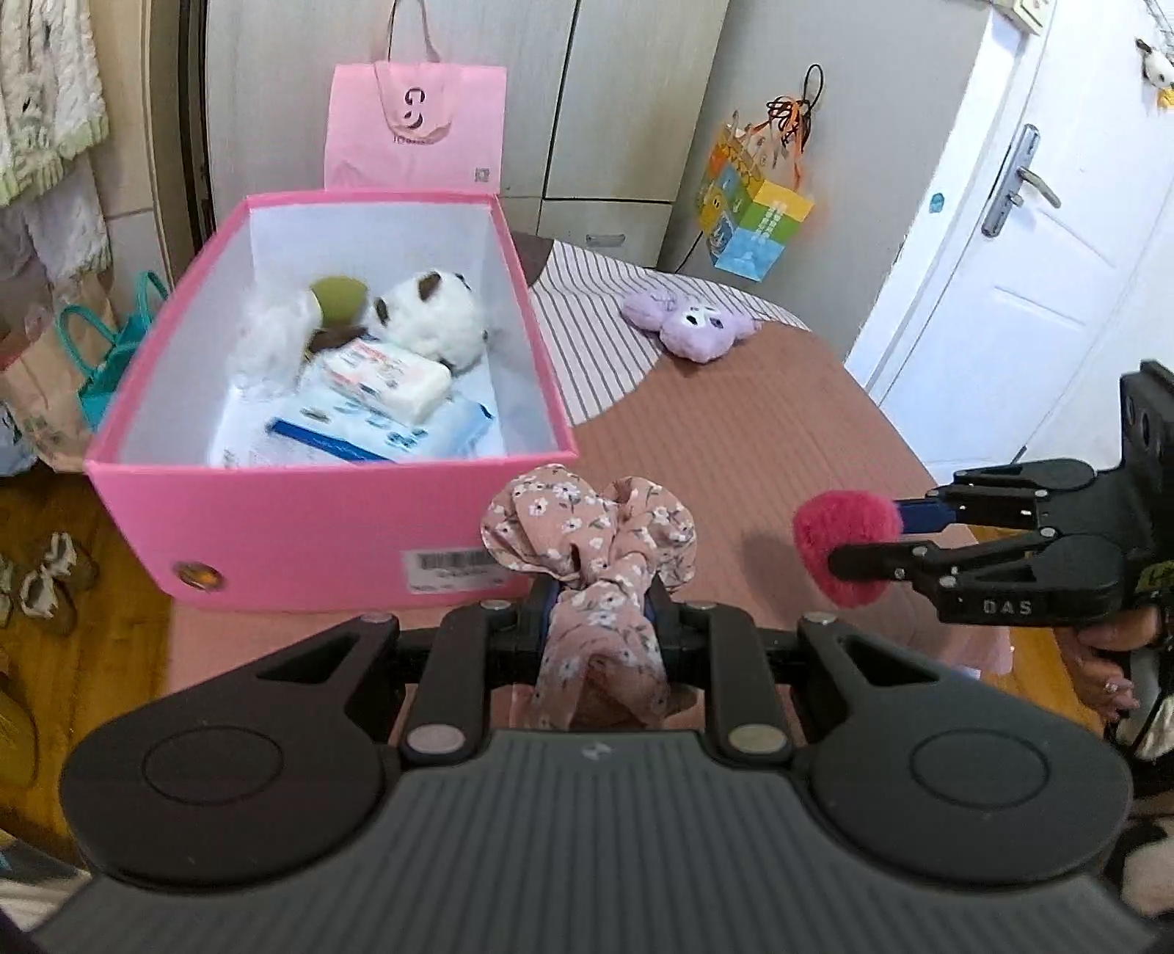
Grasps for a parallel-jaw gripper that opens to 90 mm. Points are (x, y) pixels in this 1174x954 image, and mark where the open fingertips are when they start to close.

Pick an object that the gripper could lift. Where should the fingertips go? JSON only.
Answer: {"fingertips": [[647, 339], [736, 362]]}

